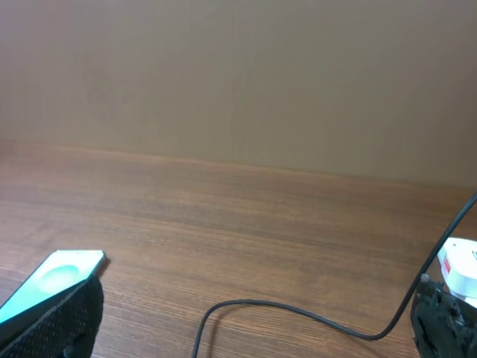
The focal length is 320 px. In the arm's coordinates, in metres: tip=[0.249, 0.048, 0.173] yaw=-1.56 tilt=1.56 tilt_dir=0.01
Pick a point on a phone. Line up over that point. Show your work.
Phone: pixel (70, 265)
Going straight down, the gripper lands: below the picture
Error right in the picture ≈ -0.213 m
Error up in the picture ≈ 0.216 m
Picture right, in the arm's axes = (cos(yaw), sin(yaw)) = (cos(-1.56), sin(-1.56)) = (0.011, -1.000)
Picture up, in the arm's axes = (-sin(yaw), cos(yaw)) = (1.000, 0.011)
Move = error right · picture right + error up · picture up = -0.213 · (0.011, -1.000) + 0.216 · (1.000, 0.011) = (0.214, 0.215) m
New position = tip + move = (0.249, 0.048) + (0.214, 0.215) = (0.463, 0.263) m
Distance to move = √(0.214² + 0.215²) = 0.303 m
Lined up already (within 0.02 m)? 0.303 ≥ 0.02, so no
